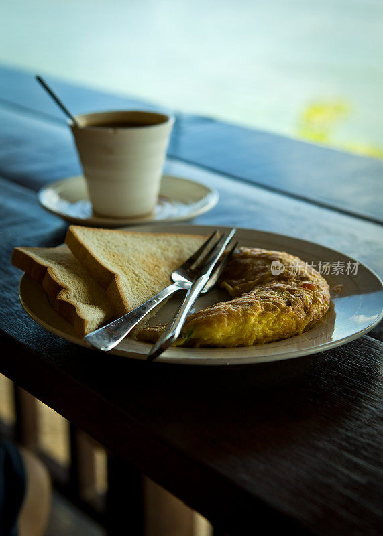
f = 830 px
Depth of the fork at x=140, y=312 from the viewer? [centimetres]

Its depth is about 51.9 centimetres.

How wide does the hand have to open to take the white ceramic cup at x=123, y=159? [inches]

3.1 inches or so.

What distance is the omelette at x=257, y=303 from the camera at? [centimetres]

51.4 centimetres or so.

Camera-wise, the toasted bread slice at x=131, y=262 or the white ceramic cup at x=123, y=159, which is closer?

The closer one is the toasted bread slice.

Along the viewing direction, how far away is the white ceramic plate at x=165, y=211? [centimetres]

Approximately 79.7 centimetres.

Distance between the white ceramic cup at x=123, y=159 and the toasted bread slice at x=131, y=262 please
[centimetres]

17.0 centimetres

